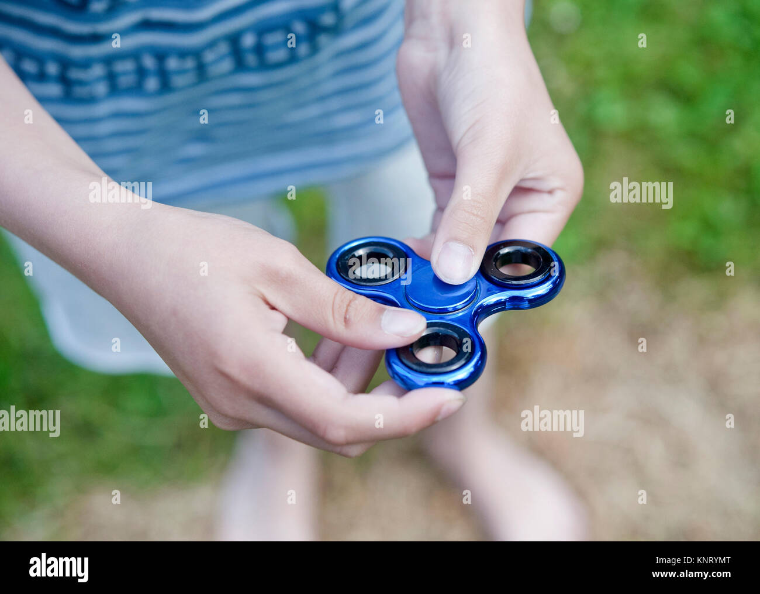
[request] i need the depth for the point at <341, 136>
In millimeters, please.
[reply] 400
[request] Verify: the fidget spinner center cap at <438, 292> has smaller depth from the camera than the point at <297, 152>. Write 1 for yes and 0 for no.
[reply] 1
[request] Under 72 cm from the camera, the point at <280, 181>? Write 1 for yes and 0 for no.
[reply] 1
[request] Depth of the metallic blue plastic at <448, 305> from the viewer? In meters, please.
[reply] 0.337
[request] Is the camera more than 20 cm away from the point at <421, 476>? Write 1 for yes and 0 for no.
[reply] 1
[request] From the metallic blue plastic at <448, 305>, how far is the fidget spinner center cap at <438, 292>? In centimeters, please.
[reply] 0.6
